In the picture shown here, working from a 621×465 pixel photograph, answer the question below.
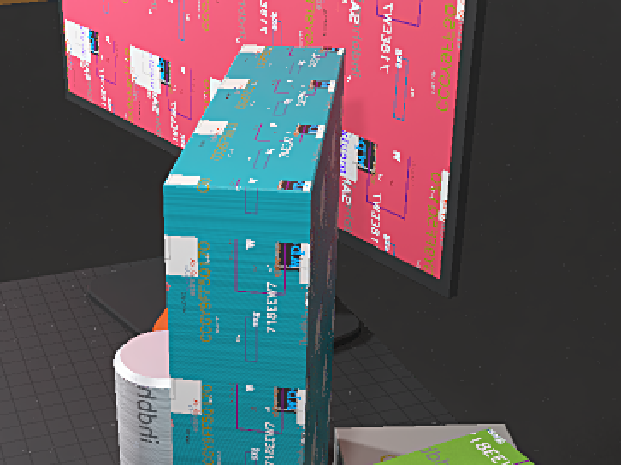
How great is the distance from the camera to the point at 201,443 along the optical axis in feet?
1.437

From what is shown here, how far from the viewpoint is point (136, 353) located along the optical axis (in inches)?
25.50

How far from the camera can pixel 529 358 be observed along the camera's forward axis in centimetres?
205.7

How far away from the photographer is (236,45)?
0.814 metres

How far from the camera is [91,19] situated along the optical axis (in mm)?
989

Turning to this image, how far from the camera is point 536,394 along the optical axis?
1946 millimetres

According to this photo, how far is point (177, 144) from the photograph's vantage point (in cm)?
92.2
